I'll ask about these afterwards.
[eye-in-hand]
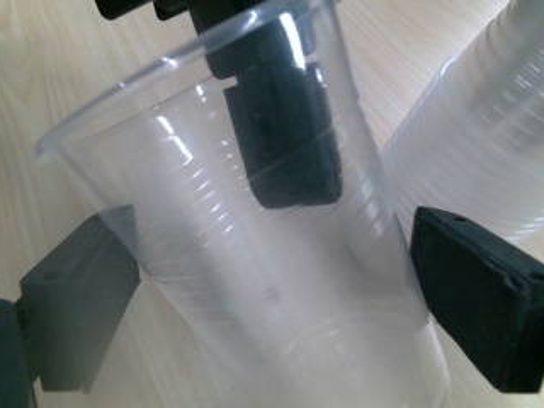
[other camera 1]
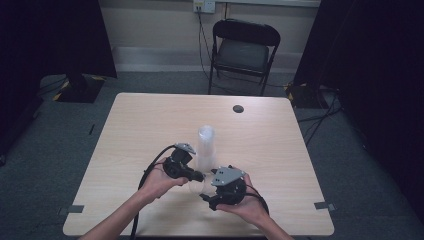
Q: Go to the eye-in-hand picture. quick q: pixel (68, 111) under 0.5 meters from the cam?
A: yep
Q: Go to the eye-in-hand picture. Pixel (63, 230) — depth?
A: approximately 0.169 meters
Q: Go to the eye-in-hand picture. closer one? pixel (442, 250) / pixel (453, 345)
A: pixel (442, 250)
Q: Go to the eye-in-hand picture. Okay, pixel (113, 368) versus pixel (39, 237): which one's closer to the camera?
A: pixel (113, 368)
